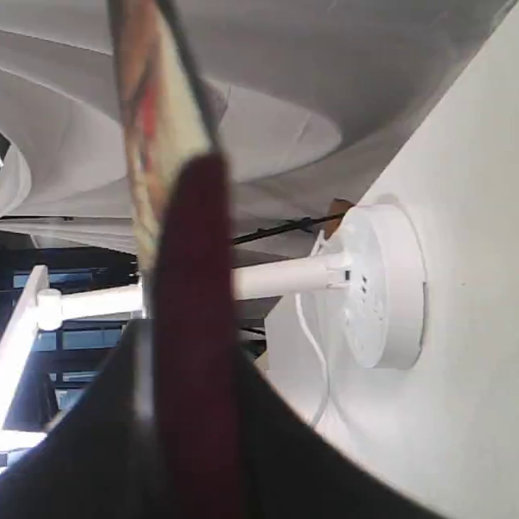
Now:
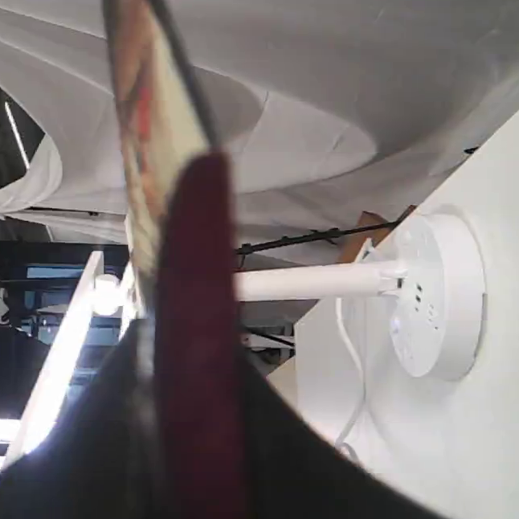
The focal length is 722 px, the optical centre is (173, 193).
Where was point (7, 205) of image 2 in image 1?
out of view
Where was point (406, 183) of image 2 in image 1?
[373, 169]
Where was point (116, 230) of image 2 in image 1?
[95, 233]
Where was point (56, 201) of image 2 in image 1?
[28, 209]
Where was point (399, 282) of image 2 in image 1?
[347, 274]
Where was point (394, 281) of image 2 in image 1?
[342, 274]
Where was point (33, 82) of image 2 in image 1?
out of view
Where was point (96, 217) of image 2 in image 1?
[72, 221]
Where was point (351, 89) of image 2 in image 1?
[312, 78]
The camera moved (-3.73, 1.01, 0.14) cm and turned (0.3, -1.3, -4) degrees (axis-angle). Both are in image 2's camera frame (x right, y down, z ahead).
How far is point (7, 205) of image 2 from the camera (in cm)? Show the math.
Match in image 1: out of view, so can't triangulate
Depth by eye ≈ 271.4 cm
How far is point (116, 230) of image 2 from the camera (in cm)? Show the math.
Match in image 1: (95, 233)
Lens distortion: small
Without the rotation = (95, 233) rotated by (-0.3, 1.3, 4) degrees = (109, 232)
Shift in x = 109 − 116 = -7 px, too small to triangulate
Depth by eye ≈ 298.2 cm
